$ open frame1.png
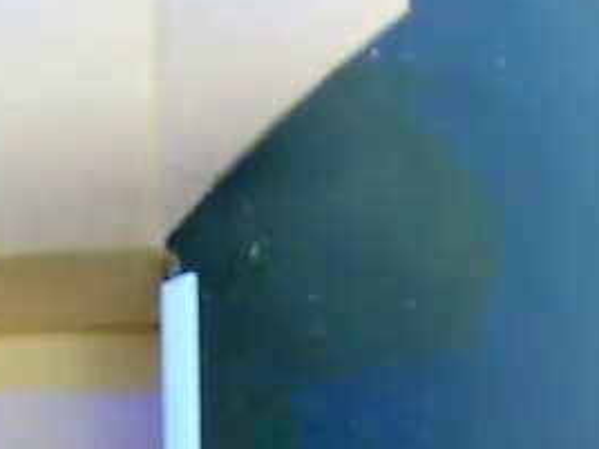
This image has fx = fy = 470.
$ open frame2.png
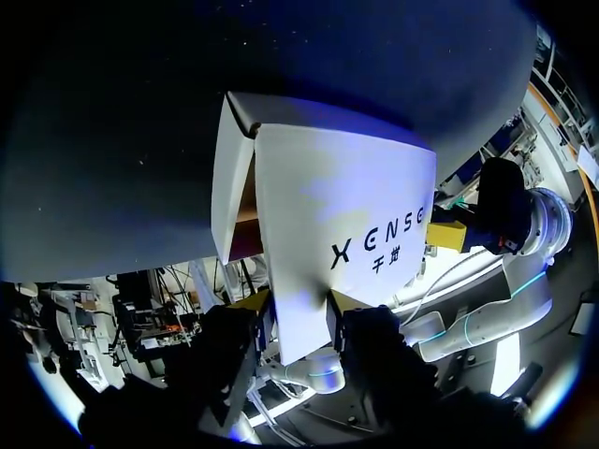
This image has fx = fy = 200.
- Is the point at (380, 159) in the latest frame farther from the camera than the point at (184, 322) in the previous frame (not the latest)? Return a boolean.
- true
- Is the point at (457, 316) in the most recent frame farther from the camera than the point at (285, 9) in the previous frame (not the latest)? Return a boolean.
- true
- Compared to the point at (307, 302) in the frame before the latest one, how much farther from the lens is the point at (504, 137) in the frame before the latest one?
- 4.5 centimeters
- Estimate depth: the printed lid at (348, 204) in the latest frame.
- 10.3 centimeters
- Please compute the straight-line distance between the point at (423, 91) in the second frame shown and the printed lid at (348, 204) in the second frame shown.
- 14.1 centimeters
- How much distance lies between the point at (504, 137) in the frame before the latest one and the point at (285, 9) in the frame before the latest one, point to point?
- 8.8 centimeters
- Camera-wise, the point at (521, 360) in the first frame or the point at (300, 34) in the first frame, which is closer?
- the point at (521, 360) in the first frame
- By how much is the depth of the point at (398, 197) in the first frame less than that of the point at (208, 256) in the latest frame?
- 10.4 centimeters
